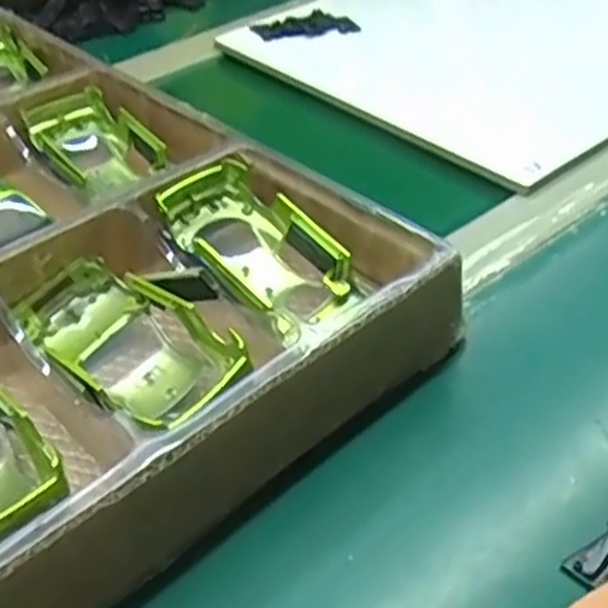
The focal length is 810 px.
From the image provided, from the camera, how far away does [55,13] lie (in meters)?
0.725

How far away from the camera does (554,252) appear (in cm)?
43.2

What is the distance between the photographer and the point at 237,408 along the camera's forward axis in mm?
299

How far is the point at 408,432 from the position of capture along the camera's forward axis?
0.356m

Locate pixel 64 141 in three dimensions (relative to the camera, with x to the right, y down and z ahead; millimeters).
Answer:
(-153, -104, 521)

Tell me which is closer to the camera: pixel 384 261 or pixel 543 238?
pixel 384 261

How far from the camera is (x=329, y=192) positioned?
40.8 centimetres

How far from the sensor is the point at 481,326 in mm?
397

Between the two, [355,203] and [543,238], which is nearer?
[355,203]

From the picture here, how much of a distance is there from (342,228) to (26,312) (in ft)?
0.521

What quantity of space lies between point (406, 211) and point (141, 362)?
0.244 metres

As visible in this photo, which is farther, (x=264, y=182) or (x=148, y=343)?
(x=264, y=182)

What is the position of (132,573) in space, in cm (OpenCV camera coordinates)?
(-6.1, 9.6, 28.8)

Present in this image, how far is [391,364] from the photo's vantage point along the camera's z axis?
0.354 m

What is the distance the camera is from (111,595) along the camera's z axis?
0.928 feet

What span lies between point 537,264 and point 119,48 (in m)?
0.428

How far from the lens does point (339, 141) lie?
0.564m

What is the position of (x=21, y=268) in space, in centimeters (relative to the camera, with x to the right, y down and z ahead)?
(-13.5, -1.7, 38.9)

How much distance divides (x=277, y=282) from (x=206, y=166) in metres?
0.073

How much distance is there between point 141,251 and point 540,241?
0.216m

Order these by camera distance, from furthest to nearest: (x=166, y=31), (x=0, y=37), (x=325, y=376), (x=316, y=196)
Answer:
(x=166, y=31) → (x=0, y=37) → (x=316, y=196) → (x=325, y=376)

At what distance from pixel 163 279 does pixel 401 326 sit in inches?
4.37

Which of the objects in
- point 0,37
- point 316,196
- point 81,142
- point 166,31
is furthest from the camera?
point 166,31
